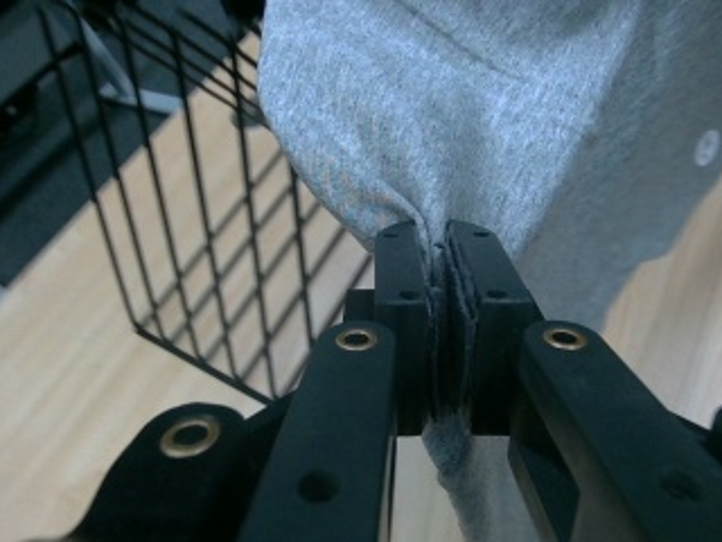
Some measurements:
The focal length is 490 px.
Can you tell how far the spot at pixel [21, 477] is from the camera? Answer: 308 mm
Can you tell how far the spot at pixel [465, 348] is from the camera? Answer: 87 mm
Can you tell how far the grey cloth at [506, 116] is from the camera? Answer: 143 mm
Can you tell how far the spot at pixel [657, 28] is from the camera? Answer: 153 mm
Can you tell how far the spot at pixel [653, 317] is from the camera? Answer: 260 mm
Can you tell how far the spot at pixel [10, 120] is from the camera? Answer: 1860 mm
depth from camera for the spot at pixel [425, 66] Answer: 137 mm
Work out how far the spot at pixel [382, 215] is from the camera's viewpoint. Answer: 126 mm
